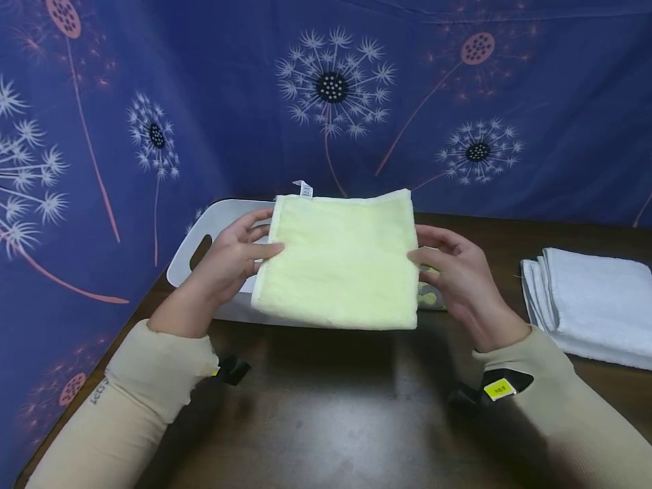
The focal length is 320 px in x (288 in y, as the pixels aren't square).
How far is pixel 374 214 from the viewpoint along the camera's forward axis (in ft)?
1.249

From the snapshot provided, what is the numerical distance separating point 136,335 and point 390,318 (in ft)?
0.765

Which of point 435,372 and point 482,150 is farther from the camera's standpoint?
point 482,150

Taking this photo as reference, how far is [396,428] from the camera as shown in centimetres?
39.0

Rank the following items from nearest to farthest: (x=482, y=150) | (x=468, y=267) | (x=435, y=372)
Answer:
(x=468, y=267), (x=435, y=372), (x=482, y=150)

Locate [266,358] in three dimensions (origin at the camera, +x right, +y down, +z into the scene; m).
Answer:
(-0.085, 0.184, 0.467)

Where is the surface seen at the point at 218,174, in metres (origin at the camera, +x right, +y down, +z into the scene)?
(-0.213, -0.155, 0.649)

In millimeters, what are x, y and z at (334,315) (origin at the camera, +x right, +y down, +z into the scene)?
(10, 82, 329)

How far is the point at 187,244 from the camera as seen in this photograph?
48.0cm

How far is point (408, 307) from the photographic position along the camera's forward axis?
316mm

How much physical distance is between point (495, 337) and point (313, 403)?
257 millimetres

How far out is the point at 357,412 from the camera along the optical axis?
0.405 m

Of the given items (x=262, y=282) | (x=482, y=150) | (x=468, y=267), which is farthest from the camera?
(x=482, y=150)

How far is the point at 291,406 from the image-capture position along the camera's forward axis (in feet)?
1.364

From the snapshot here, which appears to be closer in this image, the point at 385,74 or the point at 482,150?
the point at 385,74

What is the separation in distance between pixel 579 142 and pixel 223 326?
669mm

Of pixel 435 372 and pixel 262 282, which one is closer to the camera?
pixel 262 282

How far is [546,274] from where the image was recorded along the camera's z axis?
0.520 metres

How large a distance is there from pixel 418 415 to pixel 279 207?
34.2cm

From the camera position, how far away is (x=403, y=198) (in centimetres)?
38.8

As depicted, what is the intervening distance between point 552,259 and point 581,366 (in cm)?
19.9

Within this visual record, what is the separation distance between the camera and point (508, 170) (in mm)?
569

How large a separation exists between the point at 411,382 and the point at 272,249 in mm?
282
